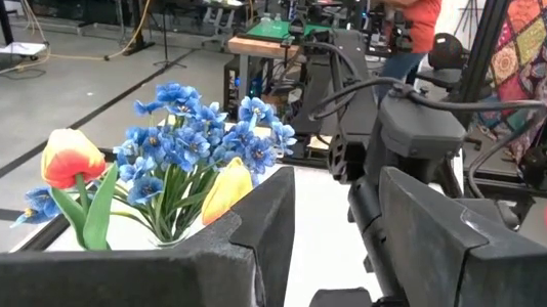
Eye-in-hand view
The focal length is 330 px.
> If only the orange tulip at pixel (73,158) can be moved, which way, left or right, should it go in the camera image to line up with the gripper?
right
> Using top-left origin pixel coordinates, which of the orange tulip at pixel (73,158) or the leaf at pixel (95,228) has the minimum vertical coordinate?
the orange tulip
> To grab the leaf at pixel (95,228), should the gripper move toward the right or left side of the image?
left
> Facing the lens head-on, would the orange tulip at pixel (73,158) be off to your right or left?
right
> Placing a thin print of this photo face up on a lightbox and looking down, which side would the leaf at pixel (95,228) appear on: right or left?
left
